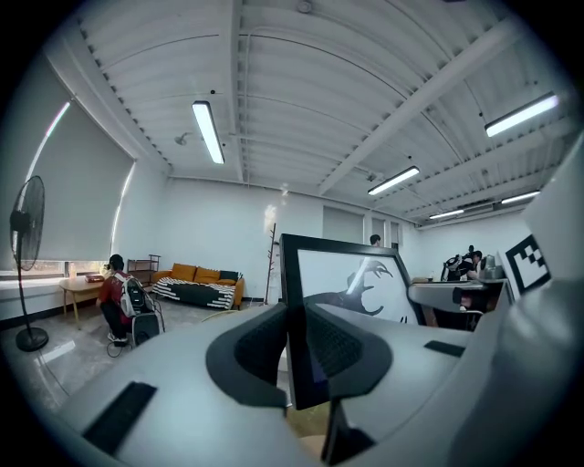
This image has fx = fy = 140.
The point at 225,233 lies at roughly 2.93 metres from the camera.
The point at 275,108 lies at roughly 1.39 metres from the camera.
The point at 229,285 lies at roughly 2.50 metres from the camera.
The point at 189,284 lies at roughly 2.18 metres from the camera.
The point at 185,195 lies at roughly 2.79 metres from the camera.
